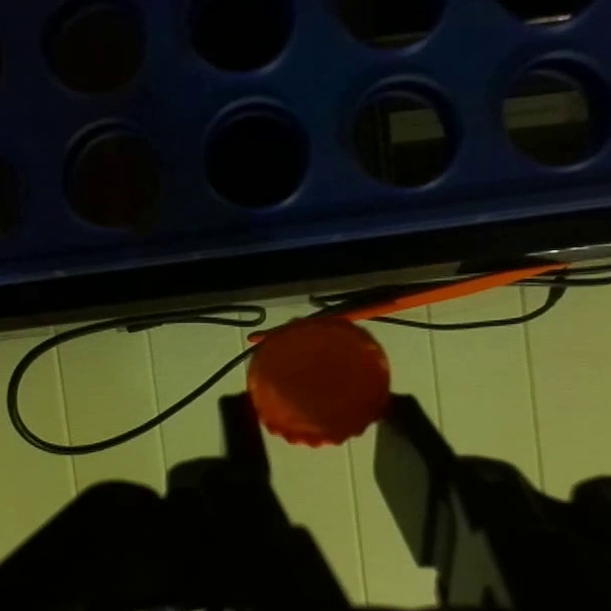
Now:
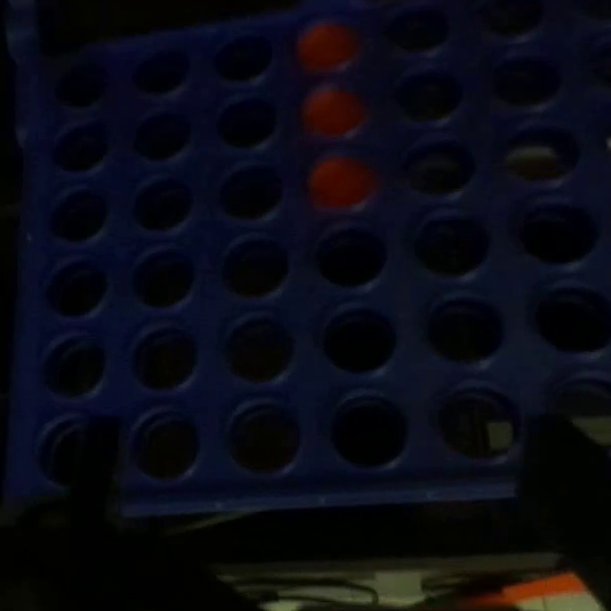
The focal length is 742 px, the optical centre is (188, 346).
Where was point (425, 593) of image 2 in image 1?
[319, 306]
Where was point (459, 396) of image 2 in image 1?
[379, 97]
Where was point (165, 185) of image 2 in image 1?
out of view
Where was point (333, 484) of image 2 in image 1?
[209, 234]
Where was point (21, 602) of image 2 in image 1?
on the gripper
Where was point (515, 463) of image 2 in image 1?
[449, 189]
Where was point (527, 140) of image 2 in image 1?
out of view
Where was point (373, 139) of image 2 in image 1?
out of view
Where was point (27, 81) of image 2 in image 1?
out of view
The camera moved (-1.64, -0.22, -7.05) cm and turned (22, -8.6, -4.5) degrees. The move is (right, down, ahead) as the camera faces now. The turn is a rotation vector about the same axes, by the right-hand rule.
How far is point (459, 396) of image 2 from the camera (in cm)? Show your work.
In image 1: (379, 97)
Lens distortion: small
Corrected for the turn = (379, 97) rotated by (-22, 8.6, 4.5) degrees = (500, 406)
Shift in x = 500 − 459 = 41 px
Pixels from centre = 500 − 188 = 312 px
Depth = (focal length × move right − pixels from centre × move ahead) / shift = (742 × (-1.64) − 312 × (-7.05)) / 41 = (-1216.88 − (-2199.6)) / 41 = 982.72 / 41 = 24.0 cm
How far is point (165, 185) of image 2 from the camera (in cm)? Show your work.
In image 1: out of view, so can't triangulate
Estimated depth ≈ 29.3 cm
